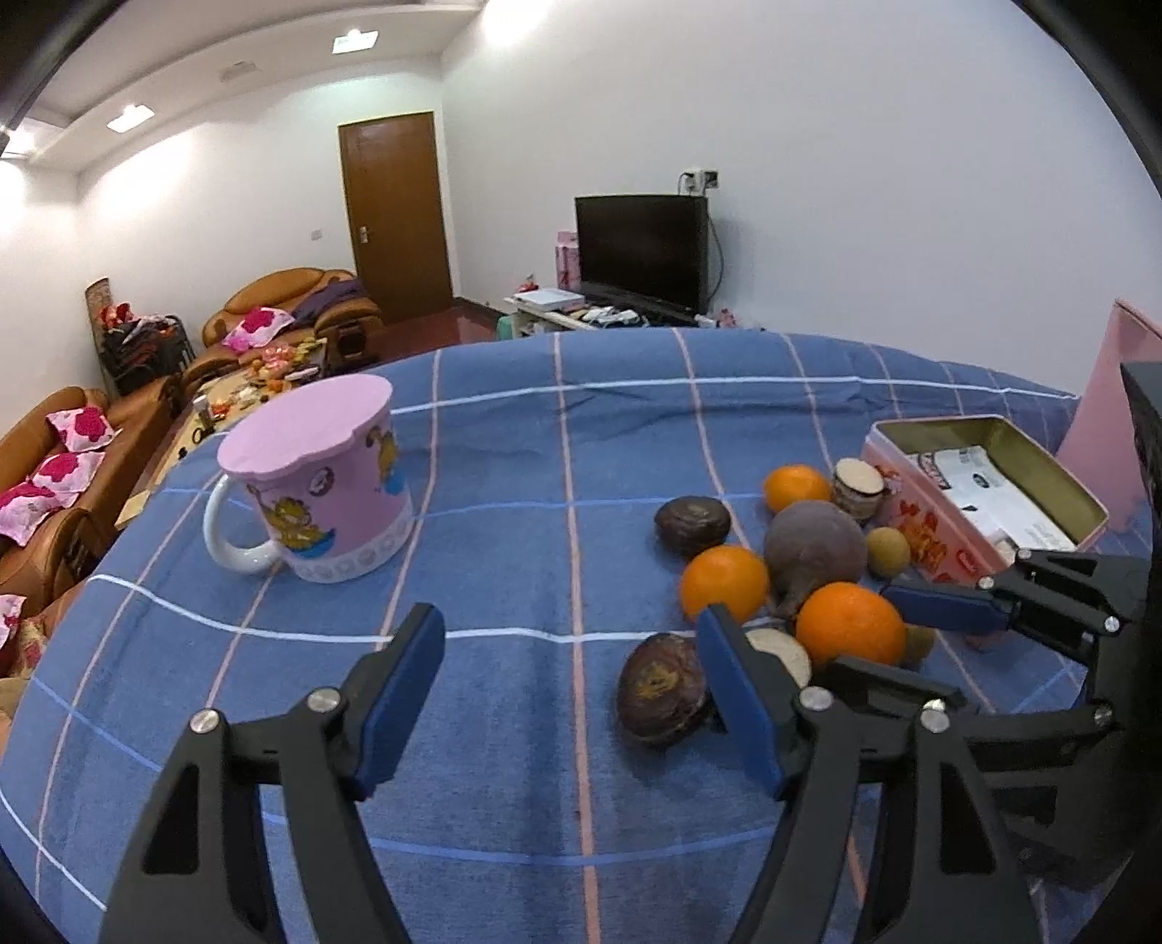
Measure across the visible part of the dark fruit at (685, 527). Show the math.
Real size ≈ 3.7 cm
Opposite edges: (660, 540), (726, 507)
Apparent size = √((726 - 660)² + (540 - 507)²) = 74 px
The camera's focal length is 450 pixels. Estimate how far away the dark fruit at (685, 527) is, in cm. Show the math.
Depth = focal length · real size / apparent size = 450 · 3.7 / 74 = 22.5 cm
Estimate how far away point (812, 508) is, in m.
0.17
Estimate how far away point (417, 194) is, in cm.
320.3
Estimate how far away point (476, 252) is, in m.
3.30
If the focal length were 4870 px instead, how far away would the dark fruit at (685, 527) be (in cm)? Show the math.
Depth = focal length · real size / apparent size = 4870 · 3.7 / 74 = 243.5 cm
